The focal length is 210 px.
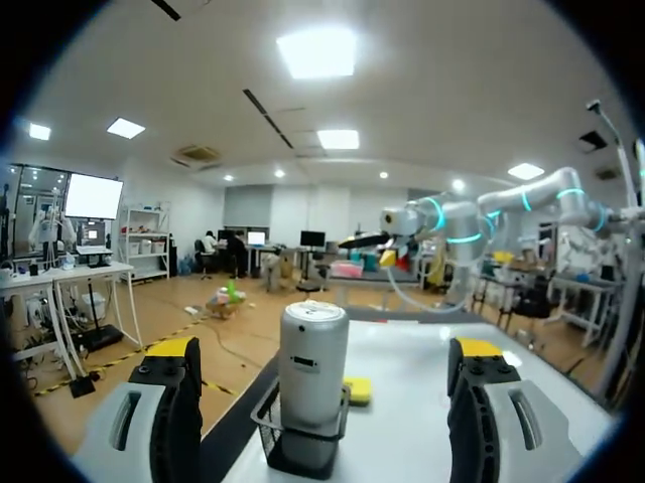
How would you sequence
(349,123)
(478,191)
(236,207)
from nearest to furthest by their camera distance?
(349,123) < (478,191) < (236,207)

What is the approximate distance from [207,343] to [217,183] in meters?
4.767

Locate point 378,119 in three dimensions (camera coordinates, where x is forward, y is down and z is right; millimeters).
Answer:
(2391, -1718, 671)

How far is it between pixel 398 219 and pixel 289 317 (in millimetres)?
429

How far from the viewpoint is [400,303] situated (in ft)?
11.123

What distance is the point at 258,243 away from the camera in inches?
211.96

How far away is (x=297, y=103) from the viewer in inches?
82.79

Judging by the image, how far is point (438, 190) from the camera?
4.927 metres

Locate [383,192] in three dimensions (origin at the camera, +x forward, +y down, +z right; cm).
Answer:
(516.0, -142.9, 141.5)

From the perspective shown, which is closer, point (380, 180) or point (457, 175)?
point (457, 175)

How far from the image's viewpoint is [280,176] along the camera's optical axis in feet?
15.732

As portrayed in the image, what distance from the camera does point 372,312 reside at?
0.728 meters

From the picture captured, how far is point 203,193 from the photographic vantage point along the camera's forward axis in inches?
195.72

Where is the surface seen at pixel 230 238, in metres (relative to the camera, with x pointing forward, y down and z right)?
(5.166, -0.262, -2.534)

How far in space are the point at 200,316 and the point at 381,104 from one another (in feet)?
11.131

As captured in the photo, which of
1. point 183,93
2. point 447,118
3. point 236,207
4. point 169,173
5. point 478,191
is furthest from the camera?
point 236,207

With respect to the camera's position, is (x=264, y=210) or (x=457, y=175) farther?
(x=264, y=210)

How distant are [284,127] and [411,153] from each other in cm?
217.5

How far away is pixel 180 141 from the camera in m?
2.667

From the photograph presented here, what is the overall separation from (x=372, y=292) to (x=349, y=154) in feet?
8.482

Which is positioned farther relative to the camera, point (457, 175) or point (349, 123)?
point (457, 175)

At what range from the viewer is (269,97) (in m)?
1.942

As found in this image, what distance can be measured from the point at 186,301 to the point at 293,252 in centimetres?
265.9
